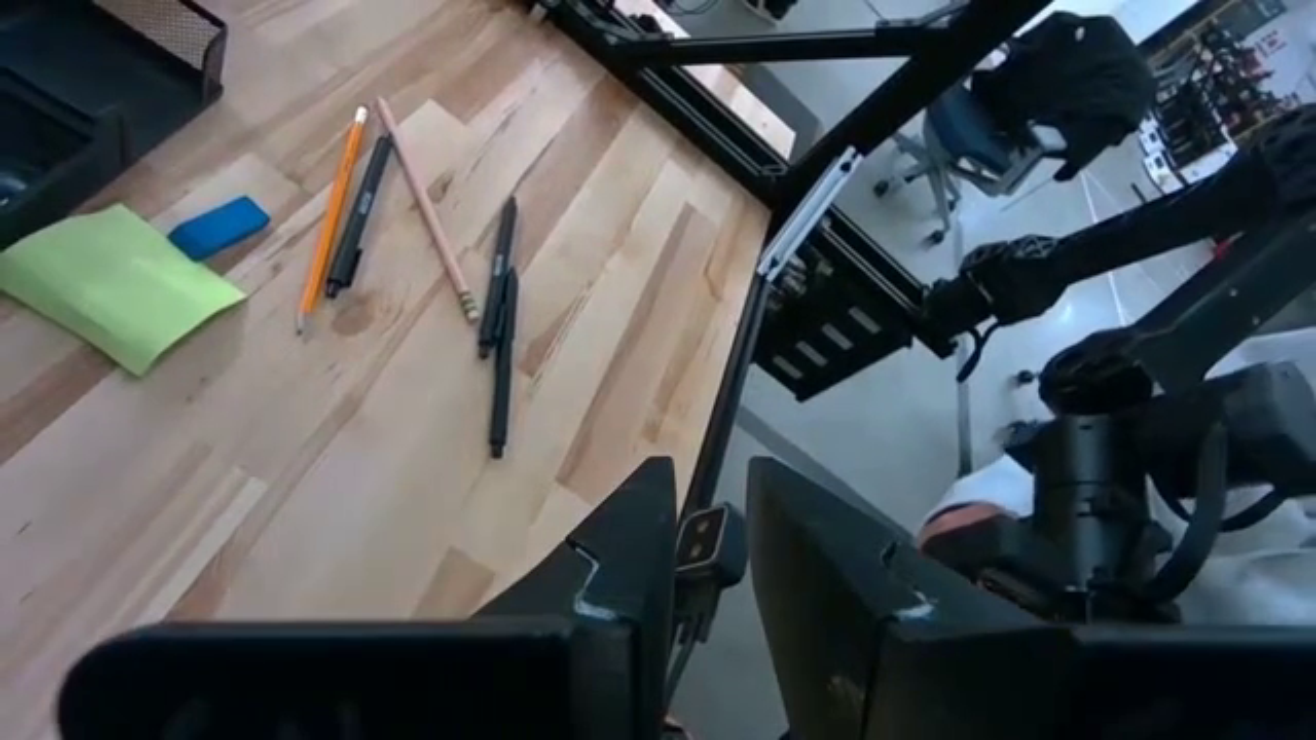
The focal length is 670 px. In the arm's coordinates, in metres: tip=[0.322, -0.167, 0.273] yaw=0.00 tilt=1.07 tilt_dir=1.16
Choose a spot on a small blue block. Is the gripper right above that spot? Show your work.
Small blue block: at (221, 227)
Going straight down, the gripper lands at: (323, 699)
Offset right in the picture ~ -0.116 m
Offset up in the picture ~ 0.228 m
Picture right, in the arm's axes = (cos(yaw), sin(yaw)) = (cos(0.00), sin(0.00)) = (1.000, 0.000)
Picture up, in the arm's axes = (-sin(yaw), cos(yaw)) = (0.000, 1.000)
Move = offset right * picture right + offset up * picture up = -0.116 * (1.000, 0.000) + 0.228 * (0.000, 1.000) = (-0.116, 0.228) m
Target = tip + move = (0.322, -0.167) + (-0.116, 0.228) = (0.206, 0.061) m
Distance to move = sqrt((-0.116)**2 + 0.228**2) = 0.256 m
Lined up (within 0.02 m)? 0.256 >= 0.02, so no
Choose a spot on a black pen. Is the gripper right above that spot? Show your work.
Black pen: at (350, 245)
Going straight down, the gripper lands at: (323, 699)
Offset right in the picture ~ -0.052 m (as if seen from straight overhead; perspective puts the point's pixel right of the landing spot)
Offset up in the picture ~ 0.248 m
Picture right, in the arm's axes = (cos(yaw), sin(yaw)) = (cos(0.00), sin(0.00)) = (1.000, 0.000)
Picture up, in the arm's axes = (-sin(yaw), cos(yaw)) = (0.000, 1.000)
Move = offset right * picture right + offset up * picture up = -0.052 * (1.000, 0.000) + 0.248 * (0.000, 1.000) = (-0.052, 0.248) m
Target = tip + move = (0.322, -0.167) + (-0.052, 0.248) = (0.270, 0.081) m
Distance to move = sqrt((-0.052)**2 + 0.248**2) = 0.253 m
Lined up (within 0.02 m)? 0.253 >= 0.02, so no
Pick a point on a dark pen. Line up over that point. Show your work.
Dark pen: at (500, 420)
Going straight down, the gripper lands at: (323, 699)
Offset right in the picture ~ 0.061 m
Offset up in the picture ~ 0.164 m
Picture right, in the arm's axes = (cos(yaw), sin(yaw)) = (cos(0.00), sin(0.00)) = (1.000, 0.000)
Picture up, in the arm's axes = (-sin(yaw), cos(yaw)) = (0.000, 1.000)
Move = offset right * picture right + offset up * picture up = 0.061 * (1.000, 0.000) + 0.164 * (0.000, 1.000) = (0.061, 0.164) m
Target = tip + move = (0.322, -0.167) + (0.061, 0.164) = (0.383, -0.003) m
Distance to move = sqrt(0.061**2 + 0.164**2) = 0.175 m
Lined up to begin with (within 0.02 m)? 0.175 >= 0.02, so no
